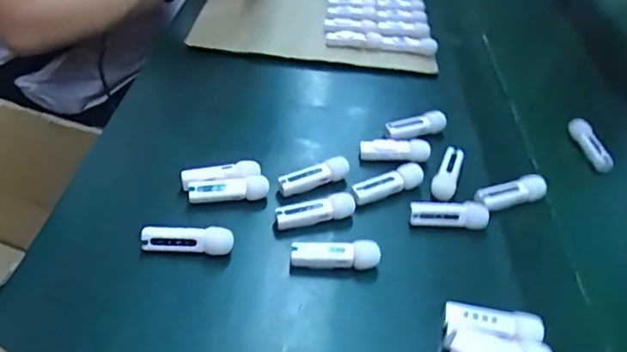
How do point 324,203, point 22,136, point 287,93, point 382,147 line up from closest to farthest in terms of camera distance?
point 324,203, point 382,147, point 287,93, point 22,136

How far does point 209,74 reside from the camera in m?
0.60

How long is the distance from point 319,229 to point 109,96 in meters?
0.43

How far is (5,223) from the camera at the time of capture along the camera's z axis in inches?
27.08

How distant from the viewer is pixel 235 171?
0.42 m

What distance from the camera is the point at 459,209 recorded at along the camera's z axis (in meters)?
0.42

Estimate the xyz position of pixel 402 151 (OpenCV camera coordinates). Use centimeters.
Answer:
(8.0, -2.2, 47.0)

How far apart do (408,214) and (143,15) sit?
417 millimetres

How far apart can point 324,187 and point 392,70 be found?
0.21m

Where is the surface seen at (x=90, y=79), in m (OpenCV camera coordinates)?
(-0.295, -0.128, 0.686)

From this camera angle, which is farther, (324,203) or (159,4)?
(159,4)

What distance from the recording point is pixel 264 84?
22.73 inches

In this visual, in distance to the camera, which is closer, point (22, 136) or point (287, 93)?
point (287, 93)

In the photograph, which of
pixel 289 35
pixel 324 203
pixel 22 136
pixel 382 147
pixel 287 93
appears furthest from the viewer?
pixel 289 35

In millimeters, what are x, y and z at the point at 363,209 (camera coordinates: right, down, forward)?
(42, 28, 435)

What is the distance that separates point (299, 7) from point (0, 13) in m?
0.42

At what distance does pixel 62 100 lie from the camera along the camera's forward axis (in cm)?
69.6

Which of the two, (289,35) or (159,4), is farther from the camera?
(289,35)

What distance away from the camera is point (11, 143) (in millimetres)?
668

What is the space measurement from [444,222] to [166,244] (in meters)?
0.22

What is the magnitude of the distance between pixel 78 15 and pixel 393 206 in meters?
0.43

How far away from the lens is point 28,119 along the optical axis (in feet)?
2.17

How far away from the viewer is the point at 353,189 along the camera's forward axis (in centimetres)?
42.9
